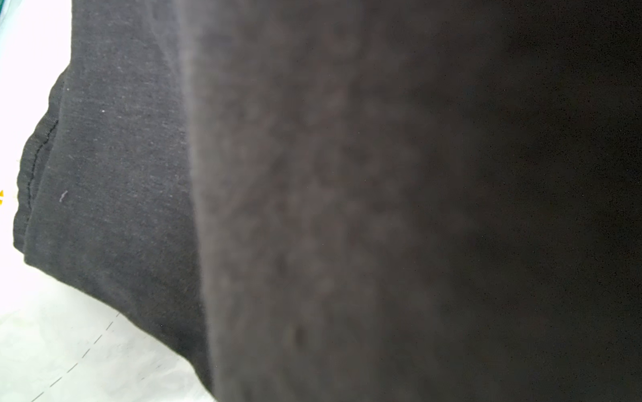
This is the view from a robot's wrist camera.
**Question:** How far away from the viewer does the black trousers seen at [132, 153] sit? I need it in inches.
**Answer:** 4.2 inches.

**Question:** Let me know whether the spot at pixel [42, 14] is farther from the camera than 4 inches. True or false?
**Answer:** True.

**Question:** distance camera the spot at pixel [133, 203]
I need it in inches.
**Answer:** 4.2 inches.

**Question:** Guess how far the spot at pixel [142, 159] is from the lens. I need it in inches.
**Answer:** 4.2 inches.

**Question:** checking depth order, the spot at pixel [248, 395] or the spot at pixel [106, 200] nearer the camera?
**Answer:** The spot at pixel [248, 395].

**Question:** Am I right that the spot at pixel [90, 151] is closer to the camera than the spot at pixel [254, 371], or not? True or false?
**Answer:** False.

